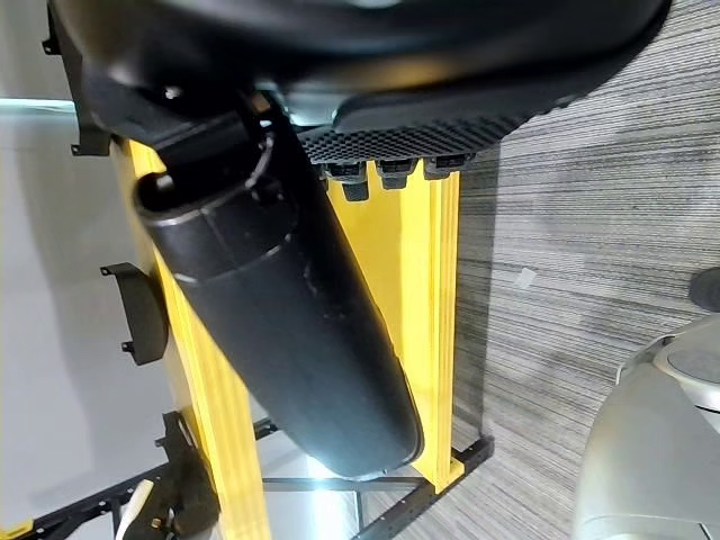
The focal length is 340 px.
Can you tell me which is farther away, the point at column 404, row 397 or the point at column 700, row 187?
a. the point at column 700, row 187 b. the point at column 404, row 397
a
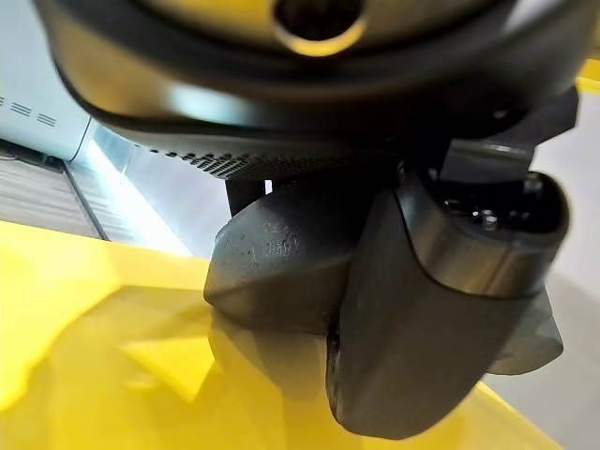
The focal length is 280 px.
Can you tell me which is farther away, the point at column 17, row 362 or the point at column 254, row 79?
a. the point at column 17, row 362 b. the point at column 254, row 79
a
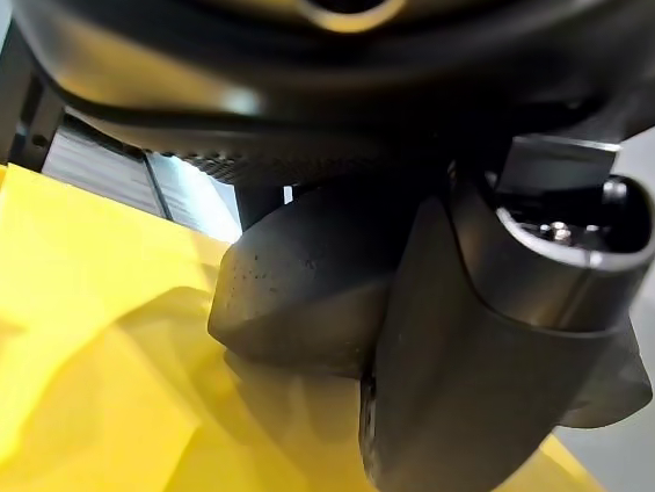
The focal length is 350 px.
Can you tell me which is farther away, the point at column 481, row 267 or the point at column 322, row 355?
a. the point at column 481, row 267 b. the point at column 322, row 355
b
